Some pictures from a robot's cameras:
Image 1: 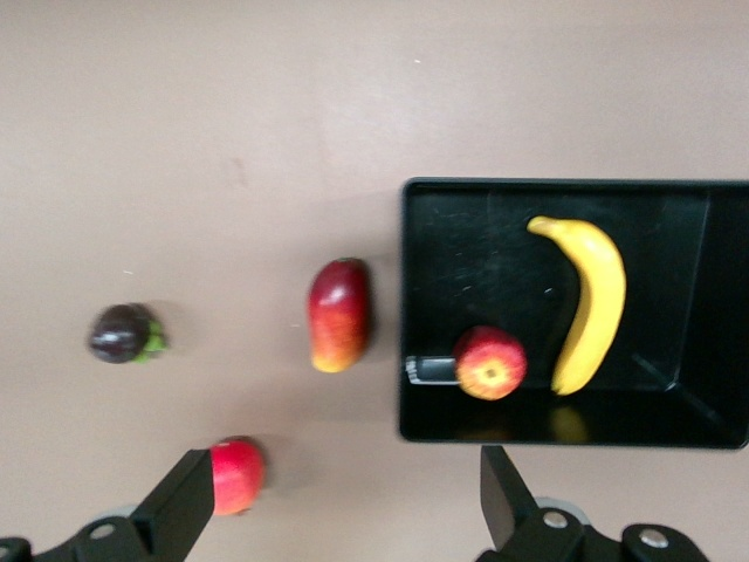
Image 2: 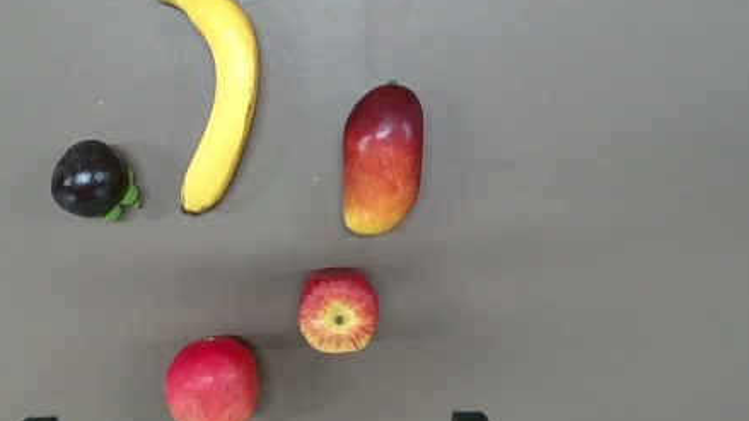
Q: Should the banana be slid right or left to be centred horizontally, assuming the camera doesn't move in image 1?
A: left
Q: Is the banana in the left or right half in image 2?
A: left
